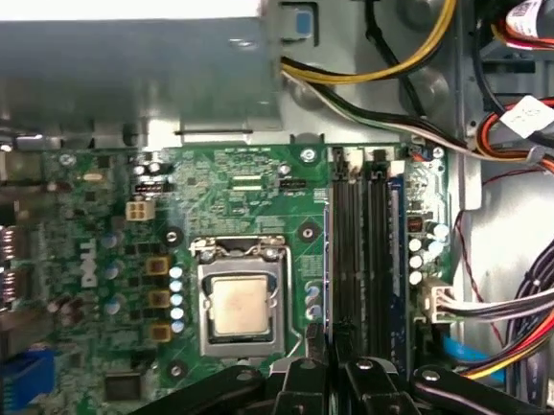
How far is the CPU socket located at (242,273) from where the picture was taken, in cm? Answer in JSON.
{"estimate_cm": 20.7}

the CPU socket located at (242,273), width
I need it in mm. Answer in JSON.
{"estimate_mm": 46}

